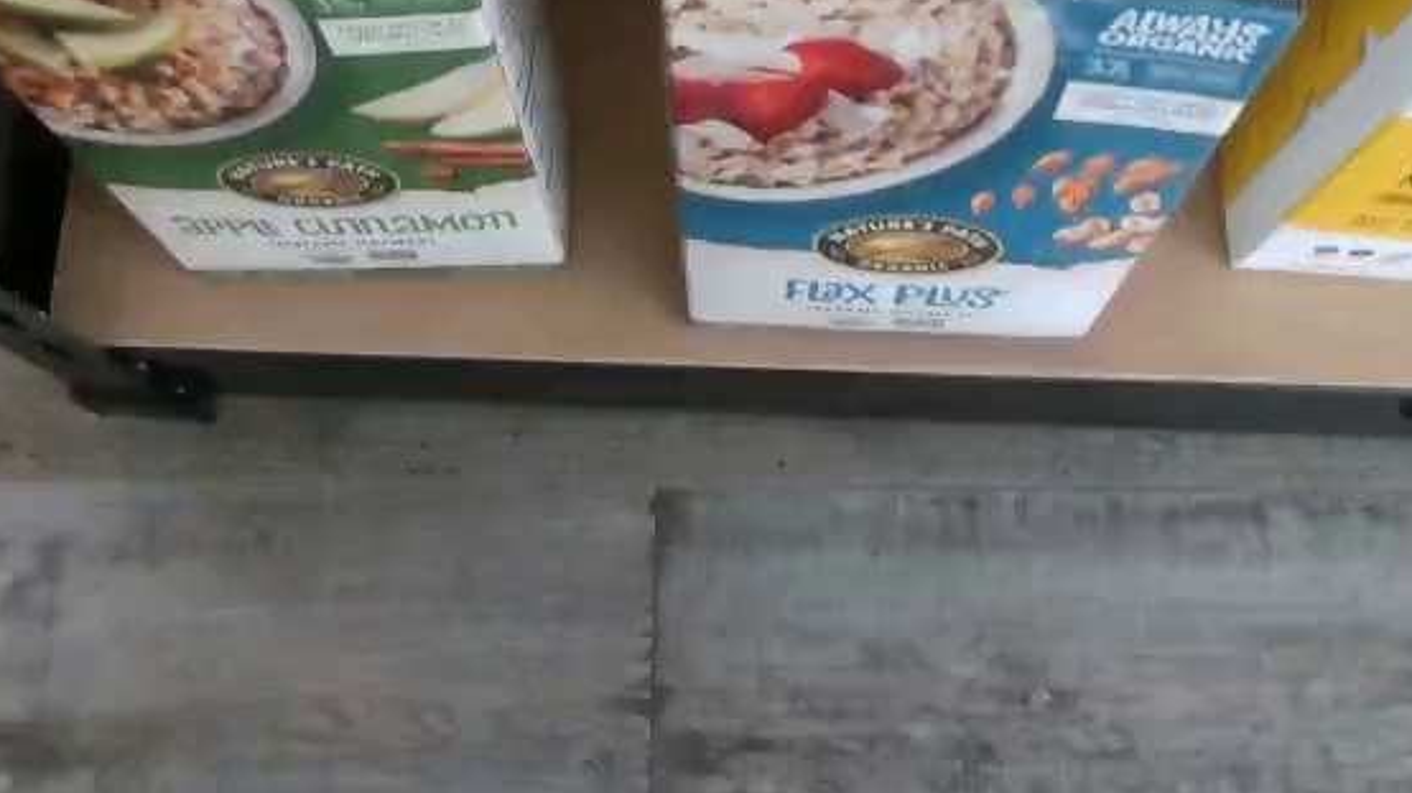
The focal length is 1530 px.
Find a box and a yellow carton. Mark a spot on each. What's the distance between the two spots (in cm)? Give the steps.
Box: pixel (977, 16), depth ≈ 31.1 cm
Yellow carton: pixel (1329, 161), depth ≈ 41.5 cm
Difference in the image plane ≈ 11.7 cm
Depth difference = 41.5 - 31.1 = 10.4 cm
Straight-line distance = sqrt(difference in the image plane^2 + depth difference^2) = sqrt(11.7^2 + 10.4^2) = 15.7 cm
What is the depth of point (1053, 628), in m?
0.549
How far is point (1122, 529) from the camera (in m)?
0.555
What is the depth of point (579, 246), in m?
0.508
